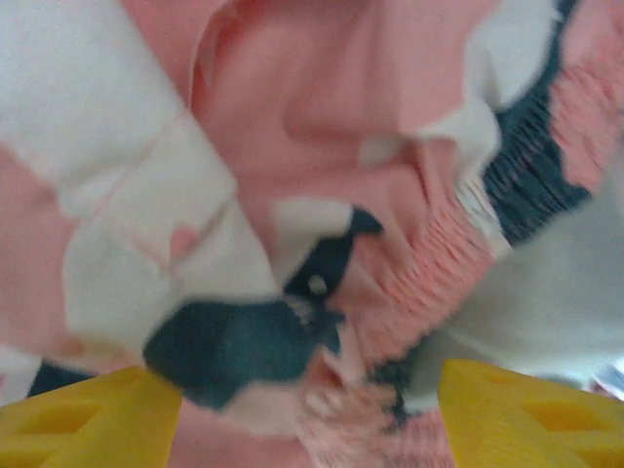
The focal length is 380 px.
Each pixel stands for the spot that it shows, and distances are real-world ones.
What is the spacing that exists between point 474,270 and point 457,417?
0.033 m

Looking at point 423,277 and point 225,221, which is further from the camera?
point 423,277

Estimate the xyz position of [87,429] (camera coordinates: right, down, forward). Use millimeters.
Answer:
(-35, 31, 61)

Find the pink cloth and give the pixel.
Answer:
(323,127)

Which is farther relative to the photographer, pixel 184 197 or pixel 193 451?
pixel 193 451

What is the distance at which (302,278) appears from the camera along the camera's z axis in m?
0.084

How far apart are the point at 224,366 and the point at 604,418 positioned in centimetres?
6.5

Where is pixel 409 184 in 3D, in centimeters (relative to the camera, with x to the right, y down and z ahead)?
(2.2, -1.1, 8.1)

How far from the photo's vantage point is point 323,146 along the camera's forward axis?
8.2 cm

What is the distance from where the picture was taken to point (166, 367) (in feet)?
0.231

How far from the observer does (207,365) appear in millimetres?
70

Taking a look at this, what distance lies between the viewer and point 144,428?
7.5cm

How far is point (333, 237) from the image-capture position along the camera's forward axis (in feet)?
0.267

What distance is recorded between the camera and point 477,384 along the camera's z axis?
0.248 ft

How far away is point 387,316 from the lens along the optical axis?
0.088m

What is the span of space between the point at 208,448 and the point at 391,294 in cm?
9.2

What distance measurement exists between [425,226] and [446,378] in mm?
37

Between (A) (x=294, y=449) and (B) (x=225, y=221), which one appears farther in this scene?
(A) (x=294, y=449)
